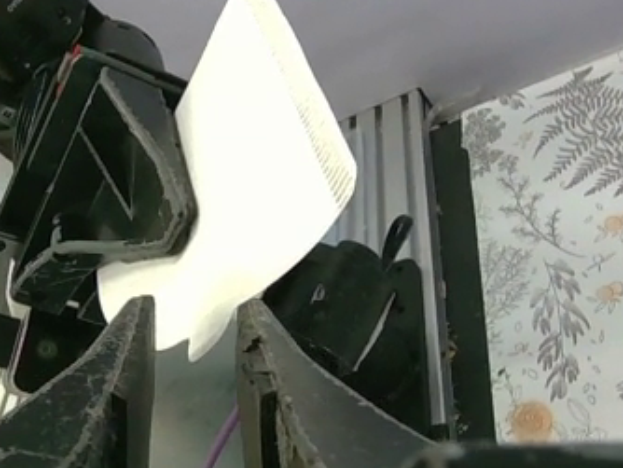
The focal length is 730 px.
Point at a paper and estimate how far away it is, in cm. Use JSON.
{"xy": [271, 165], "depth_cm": 16.0}
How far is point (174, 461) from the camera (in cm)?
65.6
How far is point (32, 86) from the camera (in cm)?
32.9
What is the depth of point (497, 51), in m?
0.693
